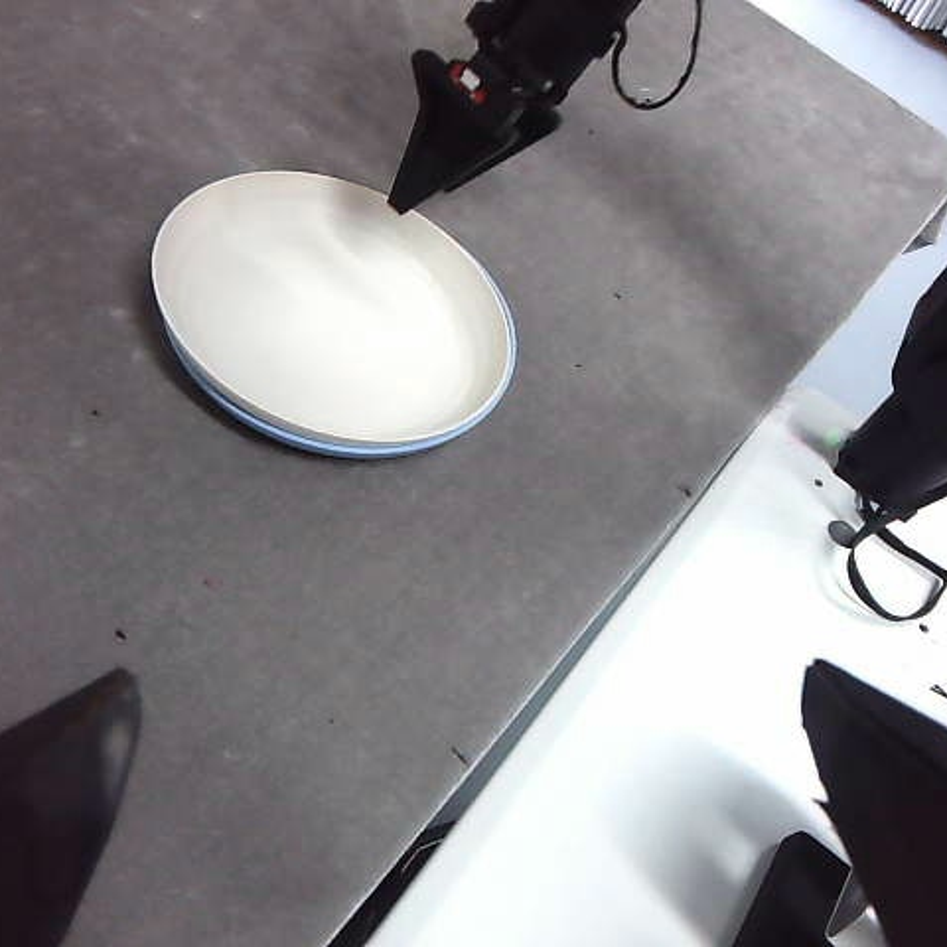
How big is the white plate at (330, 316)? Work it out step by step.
Real span ≈ 20.7 cm
Opposite edges: (163, 229), (494, 403)
Span in the image = √((494 − 163)² + (403 − 229)²) = 374 px
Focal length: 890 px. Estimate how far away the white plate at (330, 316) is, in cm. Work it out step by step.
Depth = focal length × real span ÷ span in the image = 890 × 20.7 ÷ 374 = 49.3 cm
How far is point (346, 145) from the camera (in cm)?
63.8
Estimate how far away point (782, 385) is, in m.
0.619
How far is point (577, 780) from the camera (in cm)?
41.3
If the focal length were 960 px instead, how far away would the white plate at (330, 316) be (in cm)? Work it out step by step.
Depth = focal length × real span ÷ span in the image = 960 × 20.7 ÷ 374 = 53.1 cm
